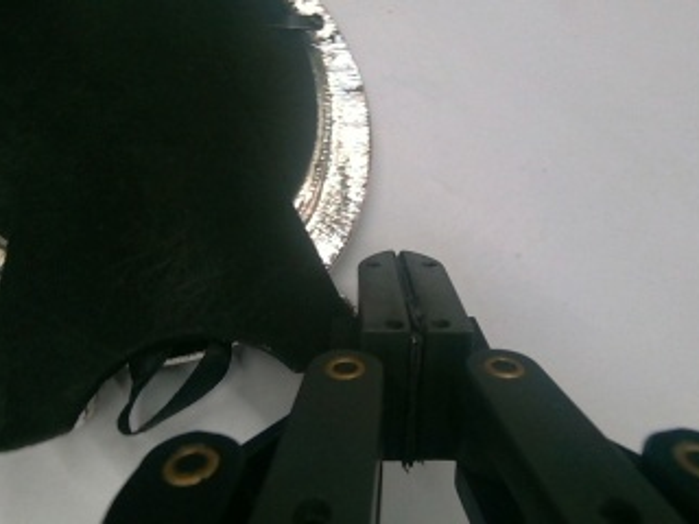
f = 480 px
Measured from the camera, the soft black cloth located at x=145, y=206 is 0.10 m away.
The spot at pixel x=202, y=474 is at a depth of 0.05 m.
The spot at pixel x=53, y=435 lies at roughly 0.09 m from the camera.
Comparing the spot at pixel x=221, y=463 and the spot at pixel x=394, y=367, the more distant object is the spot at pixel x=394, y=367.
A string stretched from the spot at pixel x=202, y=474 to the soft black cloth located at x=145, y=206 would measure 0.06 m.
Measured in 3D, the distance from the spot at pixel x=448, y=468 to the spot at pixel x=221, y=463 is 0.05 m.
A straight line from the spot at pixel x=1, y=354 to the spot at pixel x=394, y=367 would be 0.07 m long.
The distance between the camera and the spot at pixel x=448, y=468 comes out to 0.09 m.
